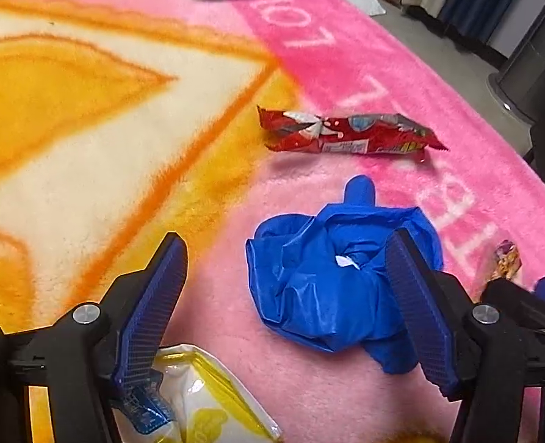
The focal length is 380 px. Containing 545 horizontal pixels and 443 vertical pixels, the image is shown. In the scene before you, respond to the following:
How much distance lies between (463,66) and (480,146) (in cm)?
177.3

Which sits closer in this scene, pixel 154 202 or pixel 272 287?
pixel 272 287

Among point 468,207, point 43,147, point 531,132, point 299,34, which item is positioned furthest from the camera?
point 531,132

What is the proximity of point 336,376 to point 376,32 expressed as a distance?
29.5cm

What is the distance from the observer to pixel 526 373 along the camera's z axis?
6.2 centimetres

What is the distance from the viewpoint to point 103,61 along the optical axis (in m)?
0.187

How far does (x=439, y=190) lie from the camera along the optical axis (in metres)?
0.209

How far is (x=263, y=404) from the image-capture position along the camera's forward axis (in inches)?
4.85

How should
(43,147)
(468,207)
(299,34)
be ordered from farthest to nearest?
(299,34), (468,207), (43,147)

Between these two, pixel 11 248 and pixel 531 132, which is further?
pixel 531 132

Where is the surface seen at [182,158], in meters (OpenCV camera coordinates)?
(-0.042, -0.028, 0.169)

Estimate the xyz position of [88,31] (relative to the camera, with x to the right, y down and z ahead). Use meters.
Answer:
(-0.121, -0.116, 0.197)

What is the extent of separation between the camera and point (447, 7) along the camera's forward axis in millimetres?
1562

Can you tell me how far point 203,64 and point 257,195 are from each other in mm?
96

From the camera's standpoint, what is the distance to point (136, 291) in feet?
0.285

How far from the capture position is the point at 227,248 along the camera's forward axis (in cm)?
15.2

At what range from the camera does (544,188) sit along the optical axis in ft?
0.796

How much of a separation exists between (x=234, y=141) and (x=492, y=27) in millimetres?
2082

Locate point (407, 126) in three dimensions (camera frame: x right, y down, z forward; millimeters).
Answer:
(75, -51, 193)

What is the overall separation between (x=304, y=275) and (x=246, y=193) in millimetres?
58

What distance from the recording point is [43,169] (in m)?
0.143

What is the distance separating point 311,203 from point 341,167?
1.29 inches

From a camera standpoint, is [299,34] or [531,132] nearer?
[299,34]
